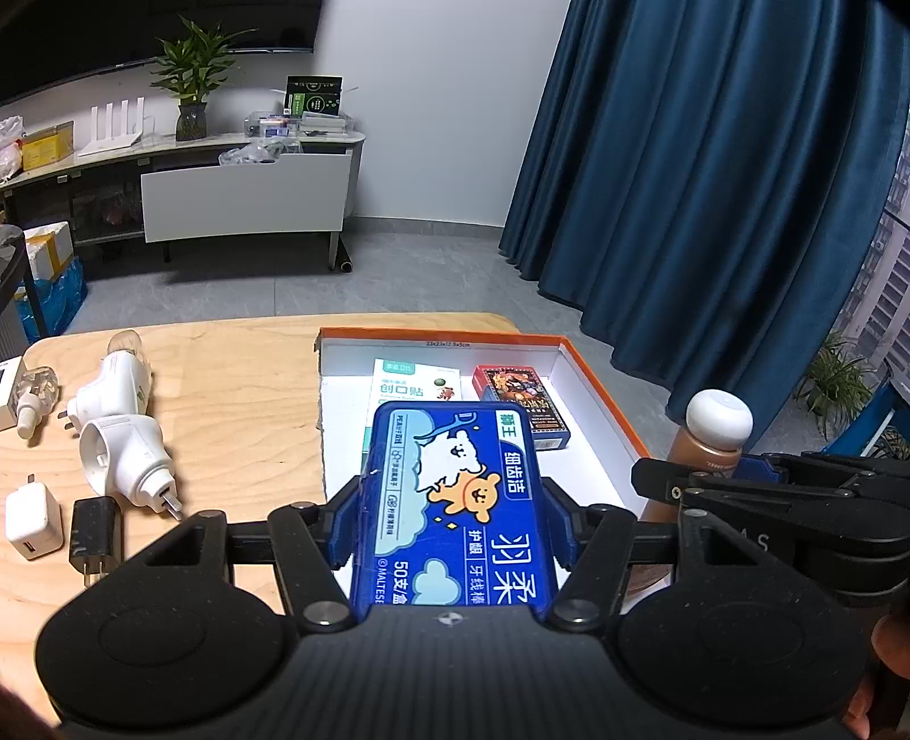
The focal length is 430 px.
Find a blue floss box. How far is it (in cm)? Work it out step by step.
Location: (453, 525)
Edge pixels: (360, 510), (542, 506)
Span in pixels = √((542 − 360)² + (510 − 506)²) = 182 px
Real span ≈ 5.6 cm
Distance from the camera = focal length × real span / span in pixels = 430 × 5.6 / 182 = 13.2 cm
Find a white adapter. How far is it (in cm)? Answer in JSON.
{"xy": [121, 451], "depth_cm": 19.9}
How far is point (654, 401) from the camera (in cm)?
115.9
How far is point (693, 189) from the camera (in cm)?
90.7
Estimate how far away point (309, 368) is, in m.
0.366
